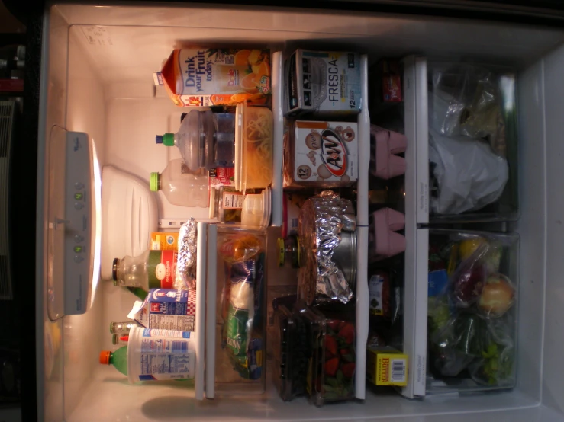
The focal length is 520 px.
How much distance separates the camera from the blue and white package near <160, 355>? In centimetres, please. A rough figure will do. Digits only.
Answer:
106
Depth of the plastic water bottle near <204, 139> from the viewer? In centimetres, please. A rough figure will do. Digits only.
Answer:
117
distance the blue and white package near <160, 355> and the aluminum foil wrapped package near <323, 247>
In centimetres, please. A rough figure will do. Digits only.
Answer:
40
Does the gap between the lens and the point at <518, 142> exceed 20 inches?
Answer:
Yes
